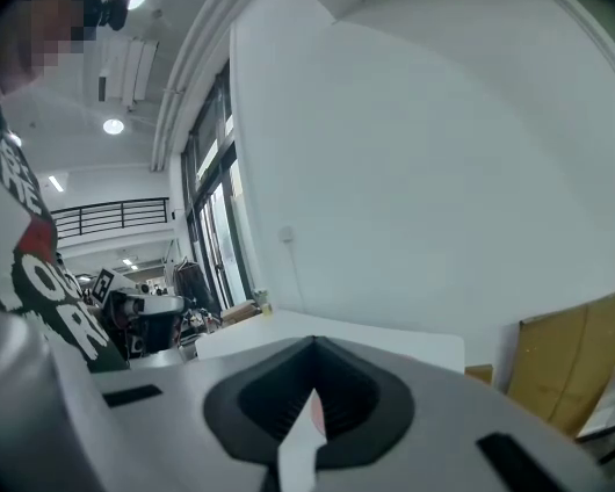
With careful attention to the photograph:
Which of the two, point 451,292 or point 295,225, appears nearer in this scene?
point 451,292

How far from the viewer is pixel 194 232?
3747mm

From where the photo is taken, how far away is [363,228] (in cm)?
71.7

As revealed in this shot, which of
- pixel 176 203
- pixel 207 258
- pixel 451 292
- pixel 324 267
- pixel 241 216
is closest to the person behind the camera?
pixel 451 292

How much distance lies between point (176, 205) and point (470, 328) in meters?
5.389

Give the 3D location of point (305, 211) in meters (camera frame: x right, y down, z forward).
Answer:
(-0.010, -0.183, 0.929)

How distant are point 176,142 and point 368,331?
554.9cm

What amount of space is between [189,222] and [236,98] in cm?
346.8

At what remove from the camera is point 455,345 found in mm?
359

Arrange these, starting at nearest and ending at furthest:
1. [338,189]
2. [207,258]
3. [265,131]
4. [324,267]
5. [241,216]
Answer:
[338,189]
[324,267]
[265,131]
[241,216]
[207,258]

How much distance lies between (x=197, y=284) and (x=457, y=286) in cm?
381.3

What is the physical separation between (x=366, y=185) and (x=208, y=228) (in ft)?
9.444

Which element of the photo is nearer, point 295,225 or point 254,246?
point 295,225

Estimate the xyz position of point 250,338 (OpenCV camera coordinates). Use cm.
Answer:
(-30.3, 47.7, 83.1)

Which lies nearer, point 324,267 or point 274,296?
point 324,267

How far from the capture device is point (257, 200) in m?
1.227

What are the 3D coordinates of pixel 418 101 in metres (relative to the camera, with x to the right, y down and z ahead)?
(0.405, -0.548, 0.475)

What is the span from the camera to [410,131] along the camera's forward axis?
0.524 meters

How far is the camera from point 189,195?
3.681 m

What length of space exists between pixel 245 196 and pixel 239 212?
3.028 feet

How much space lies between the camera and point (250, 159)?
1.235 m

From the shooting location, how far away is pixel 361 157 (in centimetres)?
67.3

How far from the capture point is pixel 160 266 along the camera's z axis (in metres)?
4.414
